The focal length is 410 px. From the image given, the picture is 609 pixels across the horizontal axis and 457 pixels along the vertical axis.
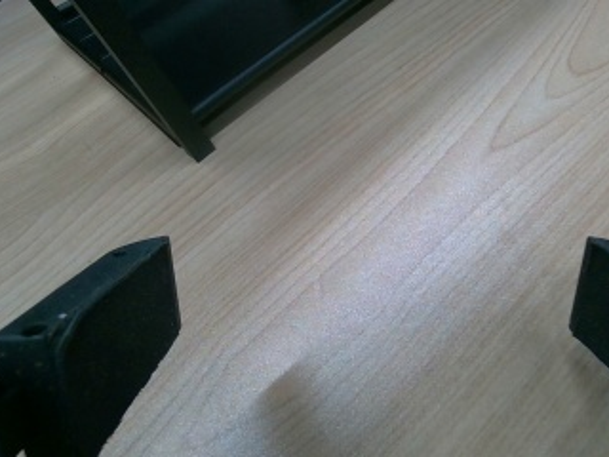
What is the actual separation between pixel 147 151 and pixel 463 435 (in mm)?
131

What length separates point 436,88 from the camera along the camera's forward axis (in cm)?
12.5

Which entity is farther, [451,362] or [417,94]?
[417,94]

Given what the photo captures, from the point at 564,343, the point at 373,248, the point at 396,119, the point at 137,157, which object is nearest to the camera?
the point at 564,343

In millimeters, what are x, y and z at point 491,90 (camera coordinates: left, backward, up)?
(-55, -117, 40)

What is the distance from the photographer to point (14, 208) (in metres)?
0.151

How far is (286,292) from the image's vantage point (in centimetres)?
9.7

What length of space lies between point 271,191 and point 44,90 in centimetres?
15.4

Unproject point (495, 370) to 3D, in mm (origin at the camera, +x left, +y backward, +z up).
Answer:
(-35, -73, -26)

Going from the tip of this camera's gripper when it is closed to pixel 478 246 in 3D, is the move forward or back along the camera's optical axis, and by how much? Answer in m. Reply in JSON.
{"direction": "back", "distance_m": 0.024}

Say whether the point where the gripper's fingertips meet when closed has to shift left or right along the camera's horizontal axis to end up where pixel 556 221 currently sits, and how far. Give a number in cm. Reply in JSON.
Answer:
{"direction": "right", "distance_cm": 3.8}

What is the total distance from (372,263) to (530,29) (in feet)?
0.326

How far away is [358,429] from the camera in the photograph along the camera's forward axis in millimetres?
74

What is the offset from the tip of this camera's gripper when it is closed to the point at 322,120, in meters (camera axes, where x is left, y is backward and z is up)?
(0.011, -0.019, 0.042)

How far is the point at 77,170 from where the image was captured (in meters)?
0.155

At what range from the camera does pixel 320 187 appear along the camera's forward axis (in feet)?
0.375

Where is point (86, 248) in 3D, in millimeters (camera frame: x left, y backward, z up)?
(65, -127, -6)

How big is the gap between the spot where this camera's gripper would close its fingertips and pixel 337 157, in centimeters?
3.0

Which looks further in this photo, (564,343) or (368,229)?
(368,229)

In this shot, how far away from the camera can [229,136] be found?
0.464 ft

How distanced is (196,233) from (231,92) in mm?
49

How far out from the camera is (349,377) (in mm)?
81

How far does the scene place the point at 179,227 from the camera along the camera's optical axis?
12.1 cm

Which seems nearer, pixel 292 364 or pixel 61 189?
pixel 292 364

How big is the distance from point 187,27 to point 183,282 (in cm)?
11.9

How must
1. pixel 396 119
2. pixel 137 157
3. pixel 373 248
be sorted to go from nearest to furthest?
pixel 373 248, pixel 396 119, pixel 137 157

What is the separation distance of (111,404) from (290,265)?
0.055 meters
